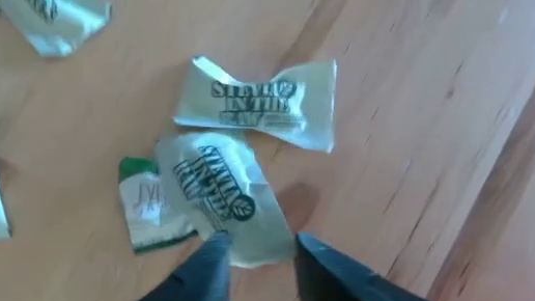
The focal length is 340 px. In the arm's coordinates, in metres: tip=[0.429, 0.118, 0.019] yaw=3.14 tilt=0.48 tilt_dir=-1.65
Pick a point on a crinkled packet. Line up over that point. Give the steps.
Crinkled packet: pixel (223, 196)
Spot straight below the gripper: (265, 244)
Error right in the image ≈ -0.014 m
Error up in the image ≈ 0.015 m
Image right, in the arm's axes = (cos(yaw), sin(yaw)) = (cos(3.14), sin(3.14)) = (-1.000, 0.002)
Image up, in the arm's axes = (-sin(yaw), cos(yaw)) = (-0.002, -1.000)
Move = error right · image right + error up · image up = -0.014 · (-1.000, 0.002) + 0.015 · (-0.002, -1.000) = (0.014, -0.015) m
New position = tip + move = (0.429, 0.118) + (0.014, -0.015) = (0.443, 0.103) m
Distance to move = √(0.014² + (-0.015)²) = 0.021 m
Already lined up (within 0.02 m)? 0.021 ≥ 0.02, so no
